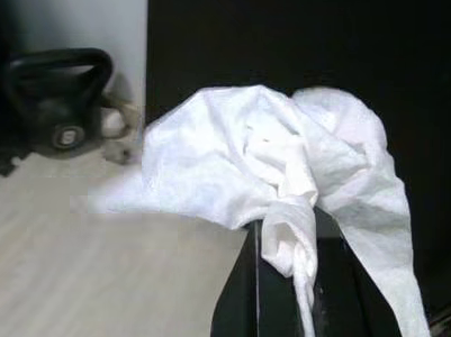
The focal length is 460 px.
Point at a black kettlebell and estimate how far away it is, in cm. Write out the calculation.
Pixel: (53, 87)
Opposite edges: (10, 102), (99, 102)
Apparent size = 99 - 10 = 89 px
Physical size ≈ 16.7 cm
Depth = focal length * physical size / apparent size = 460 * 16.7 / 89 = 86.3 cm
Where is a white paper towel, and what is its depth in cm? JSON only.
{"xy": [243, 154], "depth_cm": 11.2}
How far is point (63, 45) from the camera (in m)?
0.979
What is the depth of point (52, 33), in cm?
96.9
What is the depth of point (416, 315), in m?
0.123
